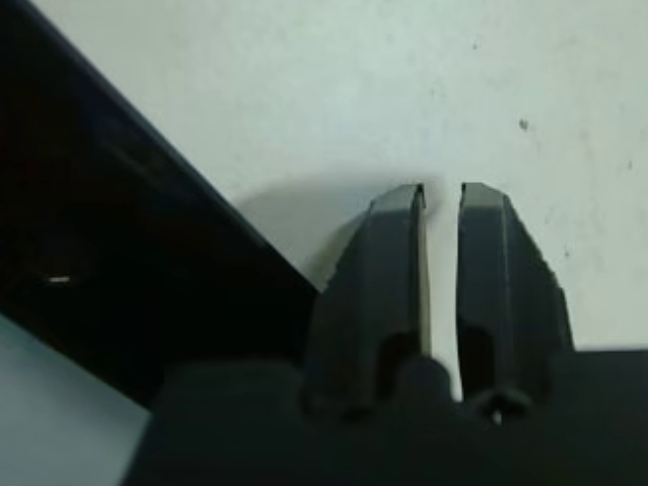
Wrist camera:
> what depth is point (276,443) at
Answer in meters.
approx. 0.057 meters
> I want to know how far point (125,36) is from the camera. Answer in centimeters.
approx. 9.0 centimeters
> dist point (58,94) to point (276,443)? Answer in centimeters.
approx. 5.7 centimeters
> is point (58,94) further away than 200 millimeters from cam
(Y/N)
N
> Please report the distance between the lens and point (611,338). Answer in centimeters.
approx. 15.7 centimeters
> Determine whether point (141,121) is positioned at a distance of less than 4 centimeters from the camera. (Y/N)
N
